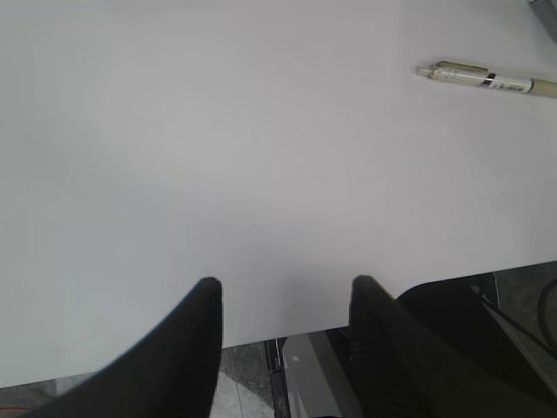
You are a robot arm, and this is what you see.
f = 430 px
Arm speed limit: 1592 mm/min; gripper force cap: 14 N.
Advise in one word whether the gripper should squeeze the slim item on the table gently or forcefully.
Gently
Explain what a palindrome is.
A palindrome is a word or phrase that reads the same forwards and backwards.
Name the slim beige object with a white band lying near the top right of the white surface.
A pen
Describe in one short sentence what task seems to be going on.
A gripper seems to be getting ready to pick up a pen from a white table.
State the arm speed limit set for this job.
1592 mm/min
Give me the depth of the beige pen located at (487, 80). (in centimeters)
34.8 cm.
